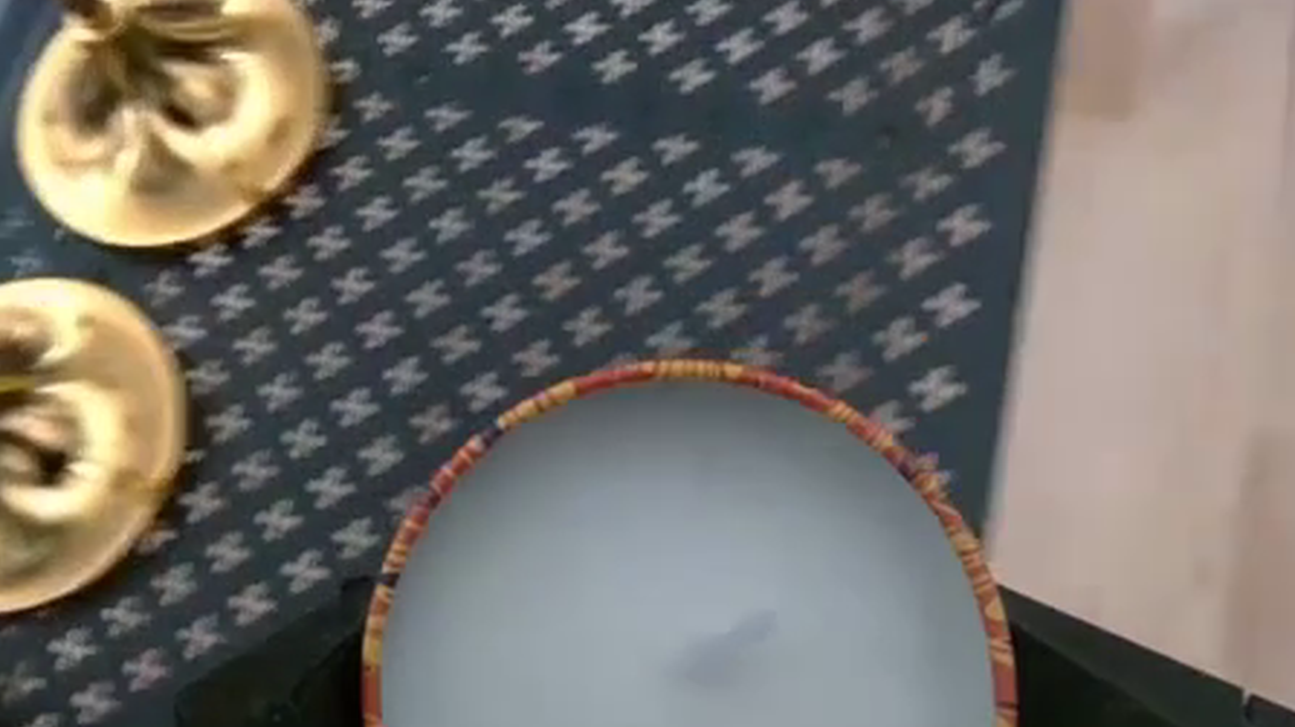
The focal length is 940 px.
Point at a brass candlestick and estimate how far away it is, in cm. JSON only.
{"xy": [175, 99], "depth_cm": 18.3}
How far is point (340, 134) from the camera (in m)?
0.193
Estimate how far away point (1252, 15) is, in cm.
32.1
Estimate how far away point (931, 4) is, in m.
0.183
